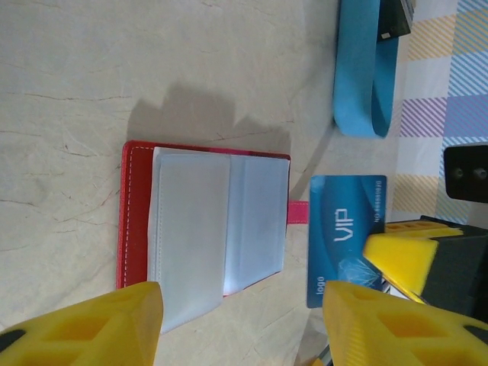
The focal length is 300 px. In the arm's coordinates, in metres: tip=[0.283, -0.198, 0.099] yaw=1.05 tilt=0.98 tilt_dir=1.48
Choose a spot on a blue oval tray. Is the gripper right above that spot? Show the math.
Blue oval tray: at (358, 85)
Spot straight below the gripper: (103, 249)
Offset right in the image: about 0.250 m
Offset up in the image: about 0.113 m
Image right, in the arm's axes = (cos(yaw), sin(yaw)) = (cos(1.05), sin(1.05)) = (0.498, 0.867)
Image up, in the arm's axes = (-sin(yaw), cos(yaw)) = (-0.867, 0.498)
Move = offset right * image right + offset up * image up = 0.250 * (0.498, 0.867) + 0.113 * (-0.867, 0.498) = (0.027, 0.273) m
New position = tip + move = (0.283, -0.198) + (0.027, 0.273) = (0.310, 0.075) m
Length of the move = sqrt(0.027^2 + 0.273^2) = 0.274 m
Lined up (within 0.02 m)? 0.274 >= 0.02, so no
